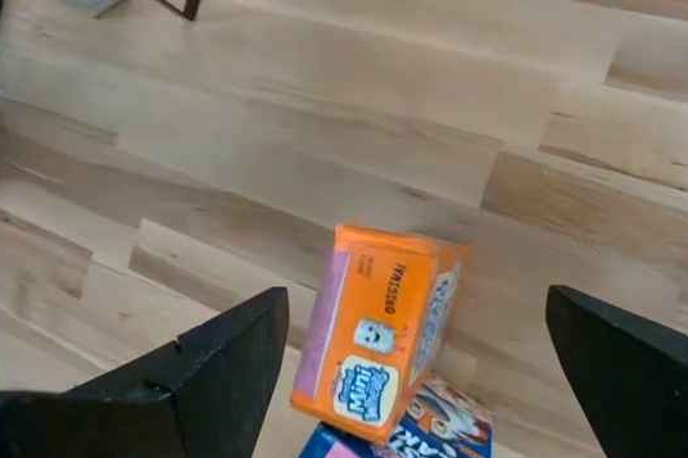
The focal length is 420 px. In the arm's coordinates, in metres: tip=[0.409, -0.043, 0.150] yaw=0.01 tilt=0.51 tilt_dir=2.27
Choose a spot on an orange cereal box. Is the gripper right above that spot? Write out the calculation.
Orange cereal box: pixel (378, 330)
Going straight down, the gripper lands at: (486, 269)
Offset right in the picture ≈ -0.024 m
Offset up in the picture ≈ -0.014 m
Picture right, in the arm's axes = (cos(yaw), sin(yaw)) = (cos(0.01), sin(0.01)) = (1.000, 0.010)
Picture up, in the arm's axes = (-sin(yaw), cos(yaw)) = (-0.010, 1.000)
Move = offset right * picture right + offset up * picture up = -0.024 * (1.000, 0.010) + (-0.014) * (-0.010, 1.000) = (-0.024, -0.014) m
New position = tip + move = (0.409, -0.043) + (-0.024, -0.014) = (0.385, -0.057) m
Distance to move = sqrt((-0.024)^2 + (-0.014)^2) = 0.028 m
Lined up (within 0.02 m)? 0.028 >= 0.02, so no
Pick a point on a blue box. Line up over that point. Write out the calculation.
Blue box: pixel (406, 441)
Going straight down, the gripper lands at: (486, 269)
Offset right in the picture ≈ -0.024 m
Offset up in the picture ≈ -0.067 m
Picture right, in the arm's axes = (cos(yaw), sin(yaw)) = (cos(0.01), sin(0.01)) = (1.000, 0.010)
Picture up, in the arm's axes = (-sin(yaw), cos(yaw)) = (-0.010, 1.000)
Move = offset right * picture right + offset up * picture up = -0.024 * (1.000, 0.010) + (-0.067) * (-0.010, 1.000) = (-0.023, -0.067) m
New position = tip + move = (0.409, -0.043) + (-0.023, -0.067) = (0.386, -0.110) m
Distance to move = sqrt((-0.023)^2 + (-0.067)^2) = 0.071 m
Lined up before moving (within 0.02 m)? 0.071 >= 0.02, so no
